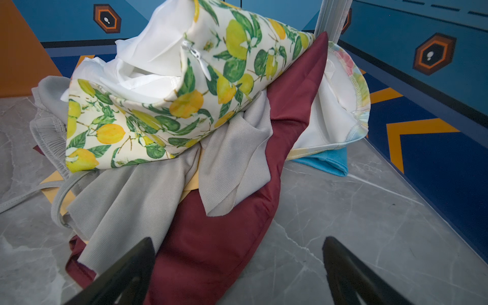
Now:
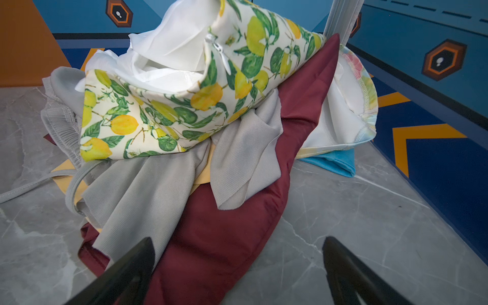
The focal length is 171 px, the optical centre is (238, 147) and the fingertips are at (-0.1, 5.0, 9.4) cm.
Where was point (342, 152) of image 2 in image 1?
[335, 151]
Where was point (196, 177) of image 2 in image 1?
[186, 183]
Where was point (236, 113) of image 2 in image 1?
[222, 118]
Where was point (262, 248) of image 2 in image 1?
[253, 254]
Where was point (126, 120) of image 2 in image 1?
[112, 129]
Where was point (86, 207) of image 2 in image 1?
[72, 220]
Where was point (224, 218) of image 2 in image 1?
[213, 224]
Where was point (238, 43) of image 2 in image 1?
[217, 48]
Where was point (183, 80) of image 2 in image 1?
[169, 86]
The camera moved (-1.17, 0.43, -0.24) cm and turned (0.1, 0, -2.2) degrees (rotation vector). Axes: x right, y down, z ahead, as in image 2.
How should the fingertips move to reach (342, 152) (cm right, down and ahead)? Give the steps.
Same point in image 1: (335, 151)
Lens distortion: small
With the camera's turn undone = (335, 151) rotated by (-0.1, 0, 2.2) degrees = (335, 155)
Disparity in x = 335 - 342 = -7 px, too small to triangulate
Depth by eye ≈ 22.2 cm
Right of the camera = (x - centre x) × depth / focal length = (342 - 238) × 22.2 / 171 = 13.5 cm
Down from the camera = (y - centre y) × depth / focal length = (152 - 147) × 22.2 / 171 = 0.6 cm
From the fingertips = (right, down, depth) - fingertips = (13.5, 0.6, 22.2) - (-0.1, 5.0, 9.4) = (13.6, -4.4, 12.8) cm
Between the fingers? no
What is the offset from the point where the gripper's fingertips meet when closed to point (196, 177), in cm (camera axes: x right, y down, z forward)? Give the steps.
Same point in image 1: (186, 183)
Lens distortion: small
With the camera's turn undone = (186, 183) rotated by (-0.1, 0, 2.2) degrees = (185, 181)
Disparity in x = 185 - 196 = -11 px
Pixels from centre = 185 - 238 = -53 px
Depth = (focal length × move right - pixels from centre × move ahead) / disparity = (171 × (-1.17) - (-53) × (-0.24)) / (-11) = (-200.07 - 12.72) / (-11) = -212.79 / (-11) = 19.3 cm
Right of the camera ≈ -4.8 cm
Down from the camera ≈ 3.2 cm
From the fingertips = (right, down, depth) - fingertips = (-4.8, 3.2, 19.3) - (-0.1, 5.0, 9.4) = (-4.7, -1.8, 9.9) cm
Between the fingers? no
